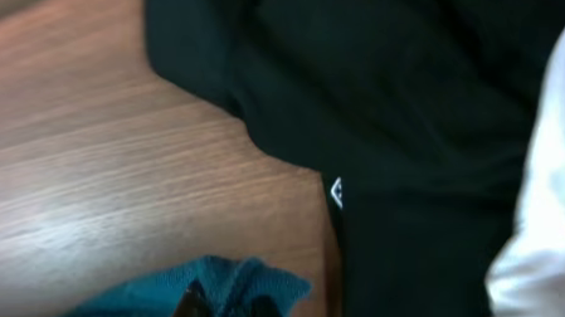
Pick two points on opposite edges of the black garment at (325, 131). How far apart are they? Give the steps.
True span ≈ 16.4 cm
Edge pixels: (190, 91), (518, 190)
Apparent span = √((518 − 190)² + (190 − 91)²) = 343 px
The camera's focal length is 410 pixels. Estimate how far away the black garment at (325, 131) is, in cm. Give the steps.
Depth = focal length × true span ÷ apparent span = 410 × 16.4 ÷ 343 = 19.6 cm
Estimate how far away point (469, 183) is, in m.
0.174
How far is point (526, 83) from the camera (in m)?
0.180
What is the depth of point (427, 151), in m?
0.176
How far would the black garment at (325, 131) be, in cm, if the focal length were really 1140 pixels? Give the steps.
Depth = focal length × true span ÷ apparent span = 1140 × 16.4 ÷ 343 = 54.5 cm
